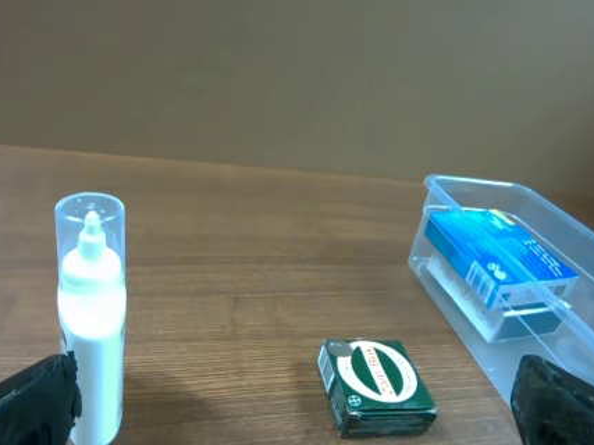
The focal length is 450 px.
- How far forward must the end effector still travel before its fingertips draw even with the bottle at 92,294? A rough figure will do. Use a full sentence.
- The fingertips would draw even with the bottle at 92,294 after a forward move of 9 centimeters.
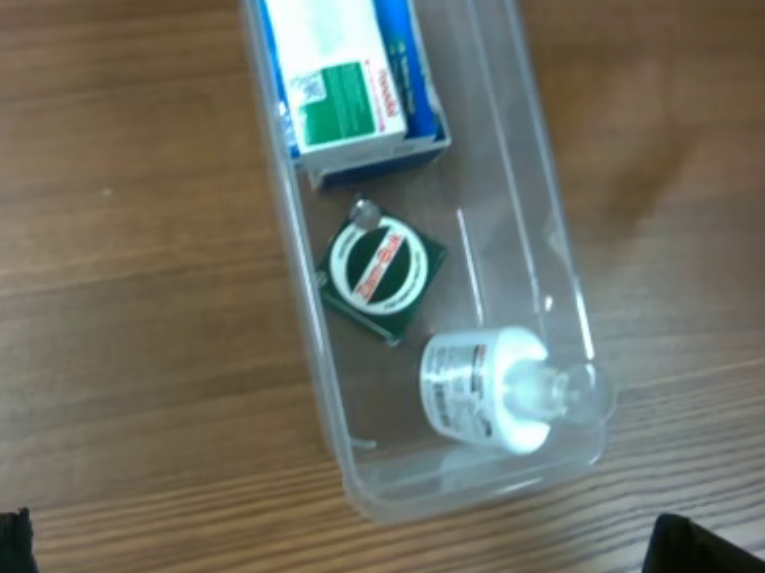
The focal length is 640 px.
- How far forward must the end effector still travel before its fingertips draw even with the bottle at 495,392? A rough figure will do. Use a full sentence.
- The fingertips would draw even with the bottle at 495,392 after a forward move of 18 centimeters.
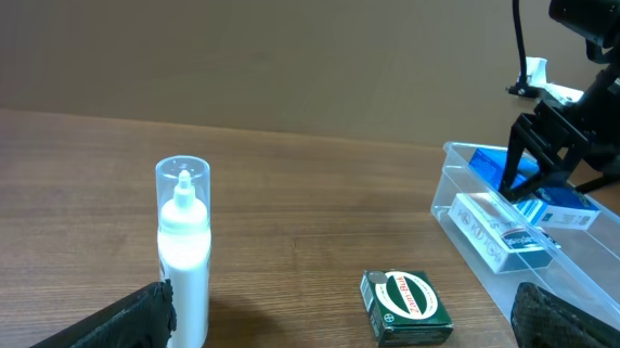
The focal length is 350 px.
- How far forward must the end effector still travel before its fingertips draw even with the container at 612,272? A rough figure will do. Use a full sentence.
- The fingertips would draw even with the container at 612,272 after a forward move of 21 centimeters.
